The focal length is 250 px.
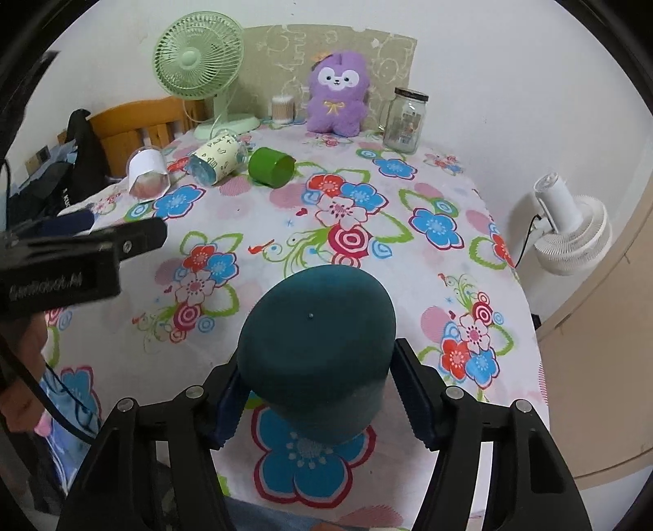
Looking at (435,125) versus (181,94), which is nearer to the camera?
(181,94)

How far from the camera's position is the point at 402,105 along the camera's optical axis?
1.311ft

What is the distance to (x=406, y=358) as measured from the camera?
90 millimetres

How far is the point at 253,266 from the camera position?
0.790 feet

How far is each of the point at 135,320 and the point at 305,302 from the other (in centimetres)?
20.3

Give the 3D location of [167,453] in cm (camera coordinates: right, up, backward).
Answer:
(-11.5, -12.8, -12.3)

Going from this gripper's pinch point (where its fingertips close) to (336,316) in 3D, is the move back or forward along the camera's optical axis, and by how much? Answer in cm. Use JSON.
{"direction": "back", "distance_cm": 4.6}

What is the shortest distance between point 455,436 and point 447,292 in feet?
0.69

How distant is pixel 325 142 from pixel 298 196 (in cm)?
22.8

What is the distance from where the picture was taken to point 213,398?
0.07 metres

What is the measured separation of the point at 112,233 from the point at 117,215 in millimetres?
319

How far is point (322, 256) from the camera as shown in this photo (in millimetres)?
256

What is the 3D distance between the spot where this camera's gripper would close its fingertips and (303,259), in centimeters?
13.6

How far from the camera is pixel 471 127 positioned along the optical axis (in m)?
0.49

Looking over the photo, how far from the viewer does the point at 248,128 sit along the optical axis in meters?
0.51

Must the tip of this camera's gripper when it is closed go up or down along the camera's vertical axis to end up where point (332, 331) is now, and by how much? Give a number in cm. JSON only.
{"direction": "up", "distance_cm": 1.9}

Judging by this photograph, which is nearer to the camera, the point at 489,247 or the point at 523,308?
the point at 523,308

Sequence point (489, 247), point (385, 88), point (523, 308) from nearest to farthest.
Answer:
1. point (523, 308)
2. point (489, 247)
3. point (385, 88)

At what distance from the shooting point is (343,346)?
7.6 centimetres

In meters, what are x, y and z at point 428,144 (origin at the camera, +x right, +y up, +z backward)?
(0.273, 0.351, -0.550)

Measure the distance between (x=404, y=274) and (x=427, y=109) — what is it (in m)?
0.52

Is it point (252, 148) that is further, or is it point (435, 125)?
point (435, 125)

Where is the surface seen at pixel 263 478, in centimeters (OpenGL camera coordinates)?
(-4.1, -13.3, -12.5)

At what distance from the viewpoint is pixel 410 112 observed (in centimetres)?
40.2

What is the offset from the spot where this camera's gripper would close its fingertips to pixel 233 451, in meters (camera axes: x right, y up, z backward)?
(-0.064, -0.082, -0.005)

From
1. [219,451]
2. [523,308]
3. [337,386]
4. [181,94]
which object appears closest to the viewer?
[337,386]

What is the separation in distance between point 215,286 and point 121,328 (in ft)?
0.36
